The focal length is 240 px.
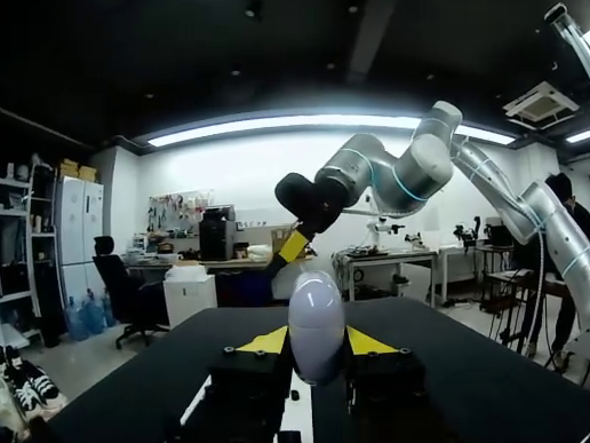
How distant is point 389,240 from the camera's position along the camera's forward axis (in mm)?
2777

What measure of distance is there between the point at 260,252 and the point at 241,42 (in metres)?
2.57

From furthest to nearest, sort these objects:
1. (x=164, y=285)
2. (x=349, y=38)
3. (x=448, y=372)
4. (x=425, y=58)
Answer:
(x=425, y=58), (x=349, y=38), (x=164, y=285), (x=448, y=372)

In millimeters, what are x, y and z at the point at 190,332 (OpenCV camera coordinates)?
(-264, 265, 509)

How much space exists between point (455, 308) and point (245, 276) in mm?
2618

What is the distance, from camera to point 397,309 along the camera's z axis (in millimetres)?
593

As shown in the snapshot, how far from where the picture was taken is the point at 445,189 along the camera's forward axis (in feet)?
9.91

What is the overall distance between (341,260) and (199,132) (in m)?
2.50

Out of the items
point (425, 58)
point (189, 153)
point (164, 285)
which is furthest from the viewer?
point (189, 153)

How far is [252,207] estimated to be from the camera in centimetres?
320.8

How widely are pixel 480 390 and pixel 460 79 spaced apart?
4.03 meters

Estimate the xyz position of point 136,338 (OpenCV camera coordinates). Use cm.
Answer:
(-175.7, 119.7, 197.1)

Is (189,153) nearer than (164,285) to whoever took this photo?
No

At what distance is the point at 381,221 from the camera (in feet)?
8.76

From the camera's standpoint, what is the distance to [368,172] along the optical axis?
45.7 centimetres

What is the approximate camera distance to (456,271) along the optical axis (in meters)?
2.85

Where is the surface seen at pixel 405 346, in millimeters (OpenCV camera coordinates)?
(204, 234, 376)

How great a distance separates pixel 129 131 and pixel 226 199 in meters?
2.12

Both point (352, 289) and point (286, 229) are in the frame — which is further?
point (286, 229)

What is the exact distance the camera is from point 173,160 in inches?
134.51

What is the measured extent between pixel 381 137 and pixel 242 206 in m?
2.19

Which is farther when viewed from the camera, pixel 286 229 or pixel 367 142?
pixel 286 229

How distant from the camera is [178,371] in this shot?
12.68 inches
